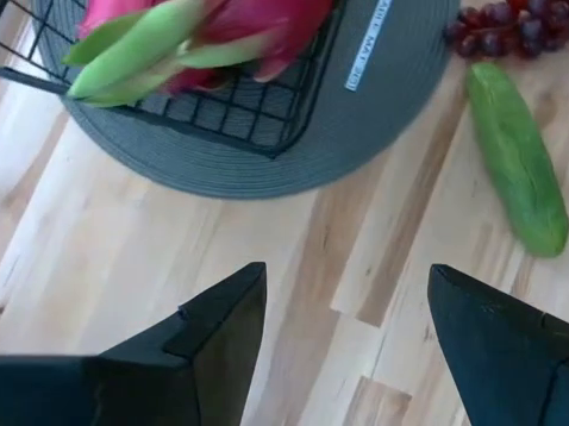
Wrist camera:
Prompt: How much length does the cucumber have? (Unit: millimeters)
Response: 161 millimetres

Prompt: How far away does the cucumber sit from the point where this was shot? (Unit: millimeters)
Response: 286 millimetres

